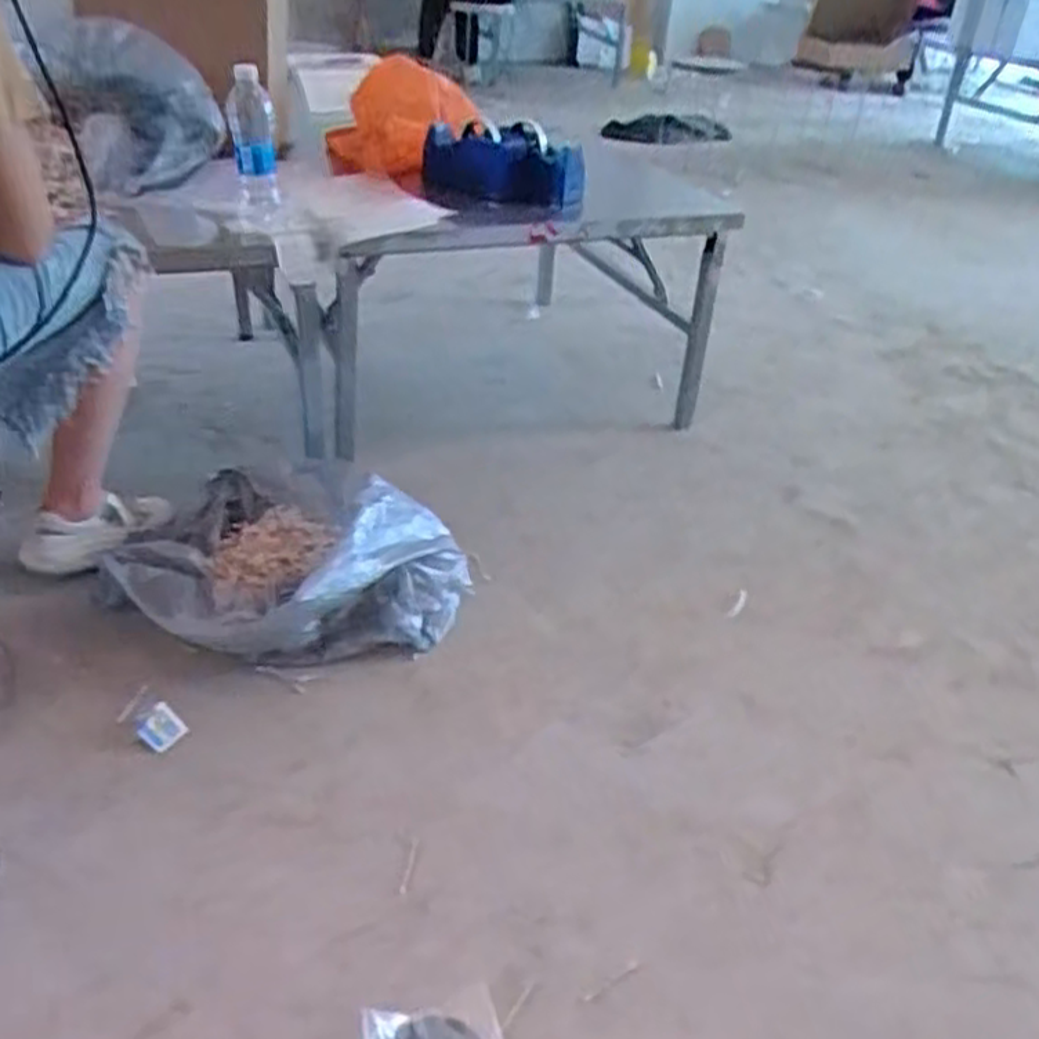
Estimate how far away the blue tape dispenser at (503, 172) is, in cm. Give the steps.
Edges: (422, 153), (585, 172)
True span ≈ 29.7 cm
Apparent span = sqrt((585 - 422)^2 + (172 - 153)^2) = 164 px
Focal length ≈ 970 px
Depth = focal length * true span / apparent span = 970 * 29.7 / 164 = 175.7 cm
